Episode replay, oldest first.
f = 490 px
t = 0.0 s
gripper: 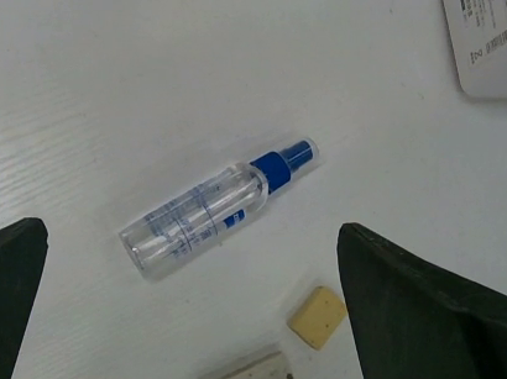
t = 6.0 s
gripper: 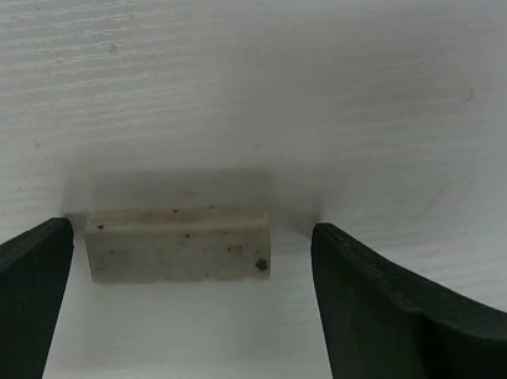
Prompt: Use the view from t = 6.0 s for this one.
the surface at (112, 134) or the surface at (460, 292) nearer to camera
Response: The surface at (112, 134).

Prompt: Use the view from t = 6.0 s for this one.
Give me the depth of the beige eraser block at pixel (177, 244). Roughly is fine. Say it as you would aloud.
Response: Fourteen centimetres.

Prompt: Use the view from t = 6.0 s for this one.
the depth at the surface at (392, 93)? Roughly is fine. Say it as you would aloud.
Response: Fourteen centimetres.

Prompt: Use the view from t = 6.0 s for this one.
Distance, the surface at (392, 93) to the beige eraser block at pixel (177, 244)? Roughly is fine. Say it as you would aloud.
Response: Seven centimetres.

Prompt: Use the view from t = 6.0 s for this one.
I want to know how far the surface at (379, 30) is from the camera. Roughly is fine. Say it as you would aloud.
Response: Thirteen centimetres.

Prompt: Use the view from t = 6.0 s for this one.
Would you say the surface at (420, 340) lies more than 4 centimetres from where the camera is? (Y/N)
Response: Y.

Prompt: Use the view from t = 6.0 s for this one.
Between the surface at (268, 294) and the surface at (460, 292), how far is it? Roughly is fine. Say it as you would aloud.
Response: Six centimetres.

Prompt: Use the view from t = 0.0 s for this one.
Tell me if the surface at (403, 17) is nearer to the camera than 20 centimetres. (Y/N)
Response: N.

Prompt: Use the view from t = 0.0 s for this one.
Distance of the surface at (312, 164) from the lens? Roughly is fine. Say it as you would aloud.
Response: Thirty-two centimetres.

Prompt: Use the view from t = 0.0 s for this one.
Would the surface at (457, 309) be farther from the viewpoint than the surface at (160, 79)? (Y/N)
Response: N.

